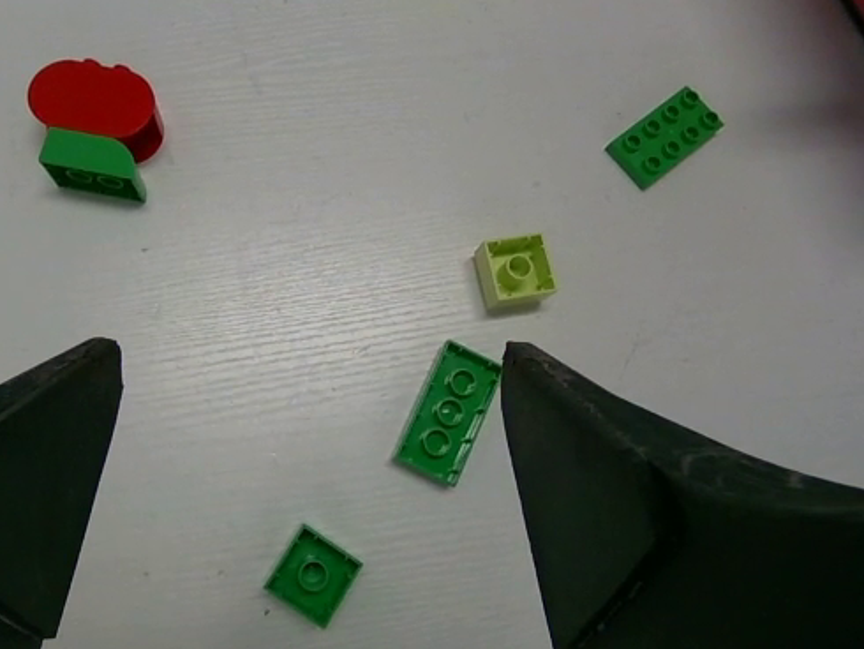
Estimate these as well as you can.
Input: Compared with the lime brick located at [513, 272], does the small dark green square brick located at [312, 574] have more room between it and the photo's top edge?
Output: yes
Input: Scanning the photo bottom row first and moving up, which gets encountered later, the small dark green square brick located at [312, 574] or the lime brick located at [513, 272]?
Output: the lime brick
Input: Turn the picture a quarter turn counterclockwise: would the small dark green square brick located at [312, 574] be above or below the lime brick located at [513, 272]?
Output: below
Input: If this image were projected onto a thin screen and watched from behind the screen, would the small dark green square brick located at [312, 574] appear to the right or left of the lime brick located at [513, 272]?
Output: right
